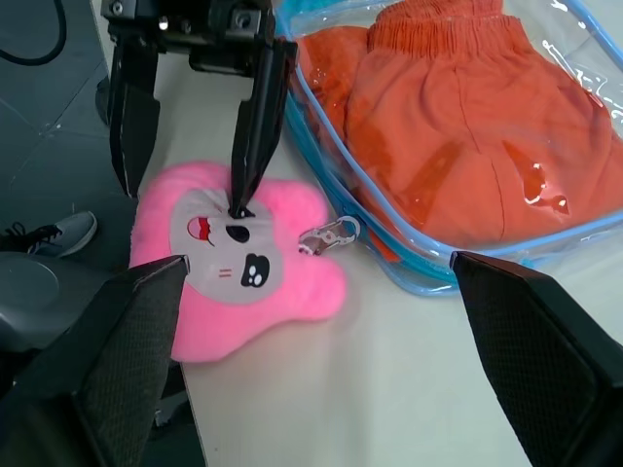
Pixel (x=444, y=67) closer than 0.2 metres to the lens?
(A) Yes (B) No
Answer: (B) No
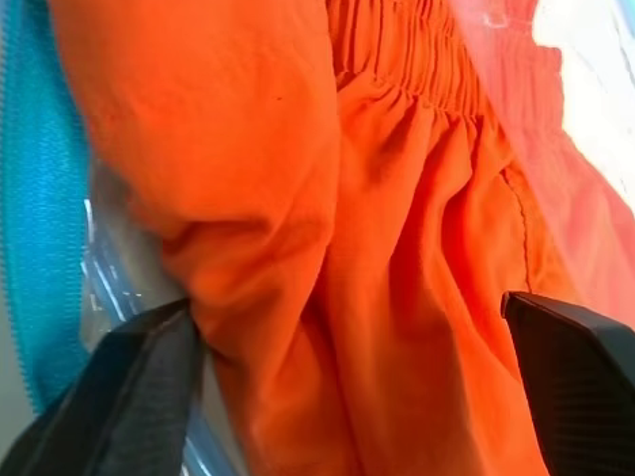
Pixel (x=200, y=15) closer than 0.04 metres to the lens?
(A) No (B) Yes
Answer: (A) No
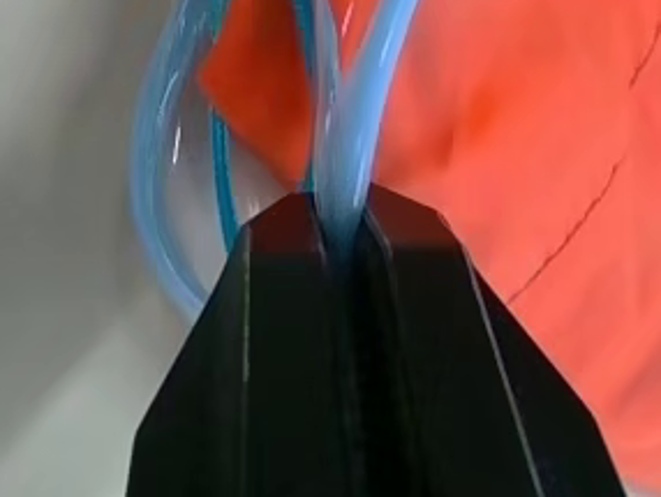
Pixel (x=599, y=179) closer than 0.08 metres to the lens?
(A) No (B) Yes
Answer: (A) No
